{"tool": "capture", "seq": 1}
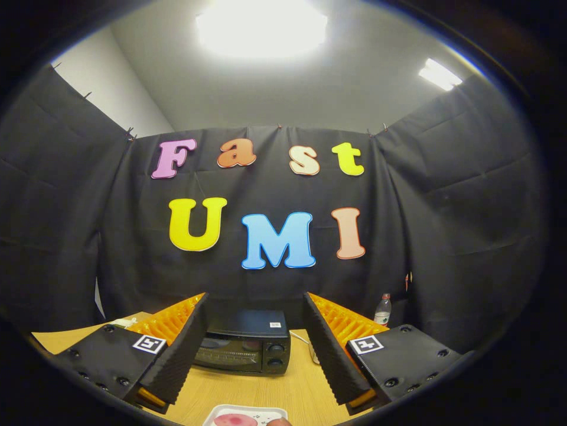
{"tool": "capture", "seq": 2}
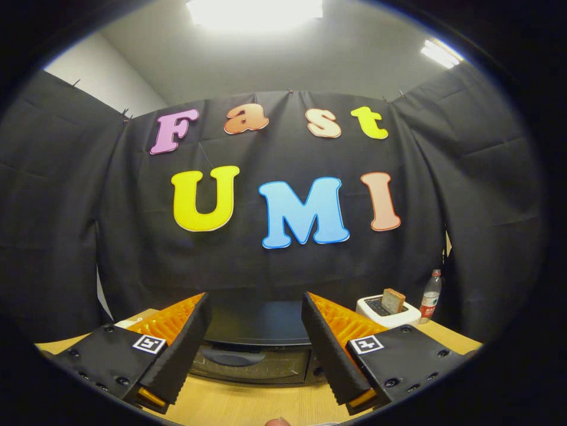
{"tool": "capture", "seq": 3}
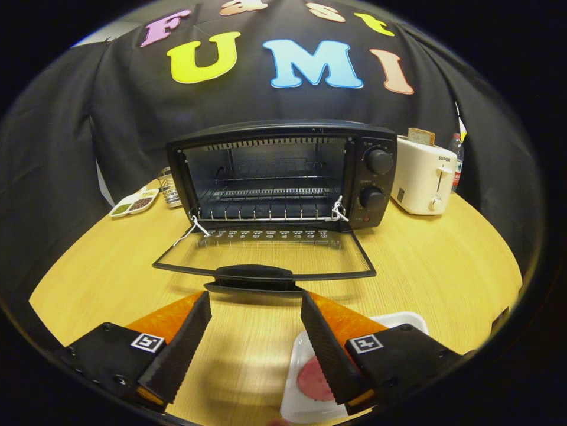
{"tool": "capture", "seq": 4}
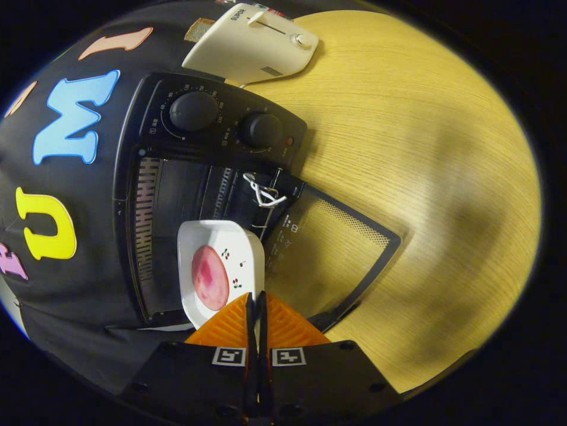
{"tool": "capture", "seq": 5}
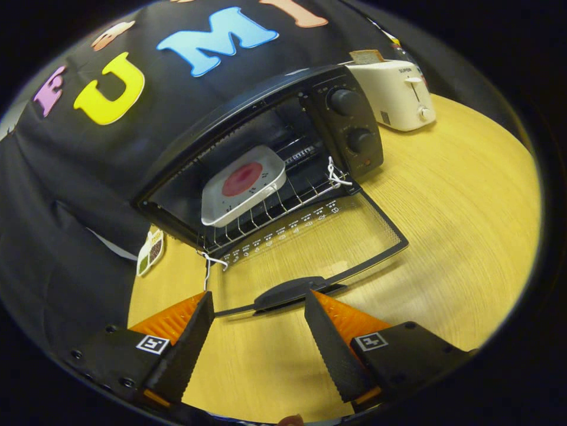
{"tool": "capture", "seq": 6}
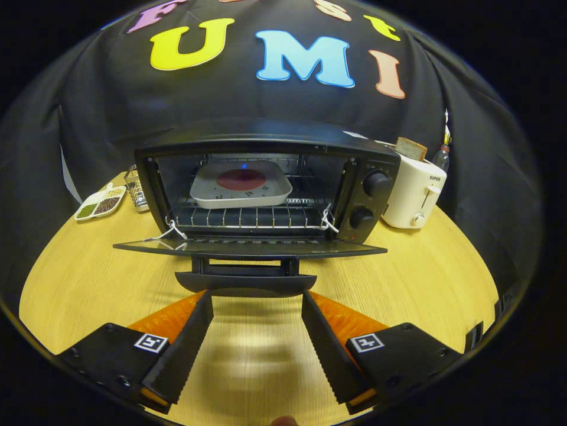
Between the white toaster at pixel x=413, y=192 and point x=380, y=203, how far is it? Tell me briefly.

Straight line: 14 centimetres.

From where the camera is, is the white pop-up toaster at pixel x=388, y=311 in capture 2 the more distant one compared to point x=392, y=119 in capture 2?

No

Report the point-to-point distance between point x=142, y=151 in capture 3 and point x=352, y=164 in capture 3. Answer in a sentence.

They're about 79 centimetres apart.

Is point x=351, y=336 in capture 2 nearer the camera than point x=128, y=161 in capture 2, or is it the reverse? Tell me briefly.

Closer: point x=351, y=336 in capture 2

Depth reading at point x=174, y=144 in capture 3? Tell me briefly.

About 21 centimetres.

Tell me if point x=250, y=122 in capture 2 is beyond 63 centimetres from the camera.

Yes

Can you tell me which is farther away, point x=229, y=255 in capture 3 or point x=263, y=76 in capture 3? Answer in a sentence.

Point x=263, y=76 in capture 3, it's more distant.

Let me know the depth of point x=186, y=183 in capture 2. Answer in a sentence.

I'd say 72 centimetres.

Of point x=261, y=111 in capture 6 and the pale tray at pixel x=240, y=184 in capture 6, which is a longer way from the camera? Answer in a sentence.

Point x=261, y=111 in capture 6 is the more distant one.

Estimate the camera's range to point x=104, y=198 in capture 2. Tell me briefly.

63 centimetres from the camera.

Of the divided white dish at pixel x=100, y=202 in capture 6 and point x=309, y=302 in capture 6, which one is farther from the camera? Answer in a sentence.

The divided white dish at pixel x=100, y=202 in capture 6, it's more distant.

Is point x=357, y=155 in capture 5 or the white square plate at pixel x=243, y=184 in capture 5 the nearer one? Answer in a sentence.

The closer one is point x=357, y=155 in capture 5.

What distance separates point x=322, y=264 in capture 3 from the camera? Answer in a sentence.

The depth is 26 centimetres.

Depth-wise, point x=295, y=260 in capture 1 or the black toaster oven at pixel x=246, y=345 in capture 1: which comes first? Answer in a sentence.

The black toaster oven at pixel x=246, y=345 in capture 1 is the nearer one.

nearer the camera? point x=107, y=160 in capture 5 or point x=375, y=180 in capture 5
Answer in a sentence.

Point x=375, y=180 in capture 5 is in front.

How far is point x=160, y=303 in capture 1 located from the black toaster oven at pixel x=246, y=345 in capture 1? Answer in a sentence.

I get 61 centimetres.

